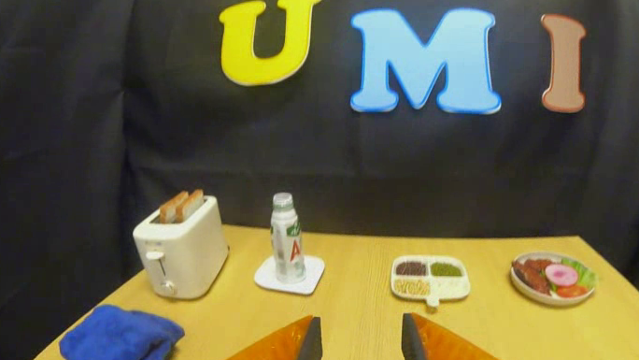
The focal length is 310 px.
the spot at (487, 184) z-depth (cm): 68
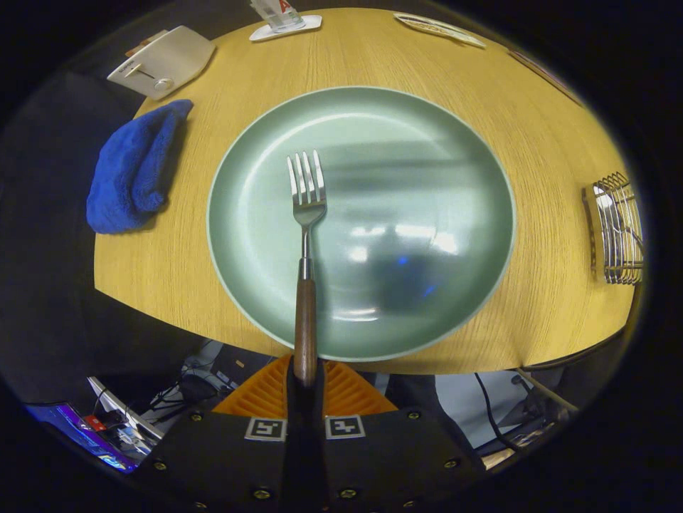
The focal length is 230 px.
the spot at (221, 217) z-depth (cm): 15
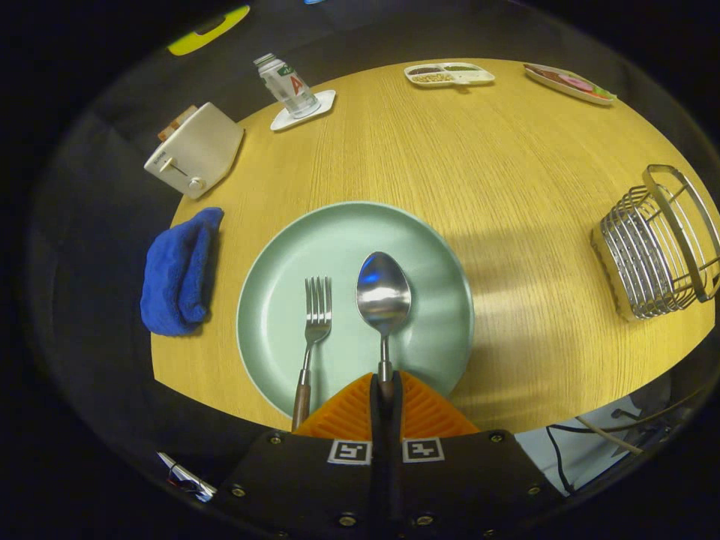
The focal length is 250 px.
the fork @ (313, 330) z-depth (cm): 19
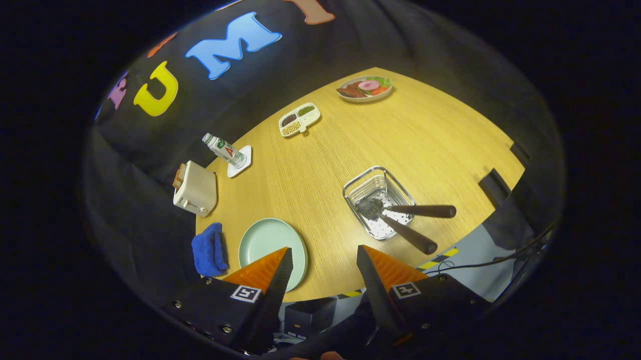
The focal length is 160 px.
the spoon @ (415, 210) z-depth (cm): 14
